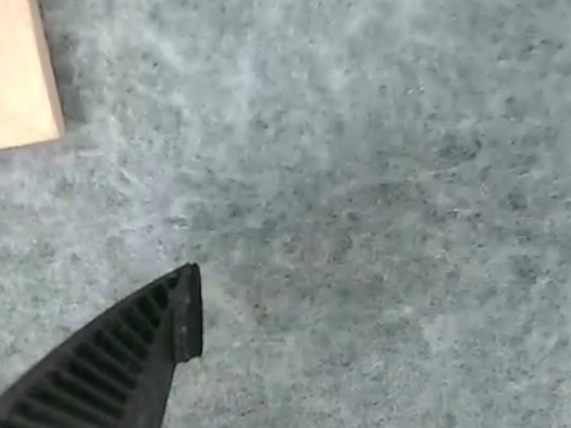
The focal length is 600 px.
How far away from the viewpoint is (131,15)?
0.423ft

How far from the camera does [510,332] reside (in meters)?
0.164

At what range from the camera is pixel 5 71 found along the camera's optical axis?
0.119 metres

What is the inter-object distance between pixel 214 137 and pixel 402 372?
7.7 centimetres

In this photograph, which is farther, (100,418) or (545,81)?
(545,81)

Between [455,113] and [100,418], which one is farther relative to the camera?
[455,113]

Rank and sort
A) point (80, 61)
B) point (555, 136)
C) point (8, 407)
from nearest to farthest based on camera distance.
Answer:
point (8, 407) → point (80, 61) → point (555, 136)

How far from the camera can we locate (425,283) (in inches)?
6.14

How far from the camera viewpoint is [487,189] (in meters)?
0.154

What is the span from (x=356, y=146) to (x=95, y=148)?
2.40 inches

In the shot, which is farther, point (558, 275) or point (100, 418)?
point (558, 275)

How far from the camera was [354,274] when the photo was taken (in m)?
0.152

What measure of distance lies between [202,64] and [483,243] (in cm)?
8.2

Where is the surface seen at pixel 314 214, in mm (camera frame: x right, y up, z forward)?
(7, 0, 147)

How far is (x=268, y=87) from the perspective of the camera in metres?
0.138

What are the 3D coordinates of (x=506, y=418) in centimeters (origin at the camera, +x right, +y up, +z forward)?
(5.8, -5.3, 16.9)

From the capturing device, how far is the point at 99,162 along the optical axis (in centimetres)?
13.5

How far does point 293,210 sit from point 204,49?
0.141 feet

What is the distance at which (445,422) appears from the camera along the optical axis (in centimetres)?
16.6

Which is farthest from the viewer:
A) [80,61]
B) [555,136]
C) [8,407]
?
[555,136]

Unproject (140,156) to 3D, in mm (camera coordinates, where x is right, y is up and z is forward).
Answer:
(-33, 13, 136)

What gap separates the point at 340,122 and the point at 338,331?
0.171 ft
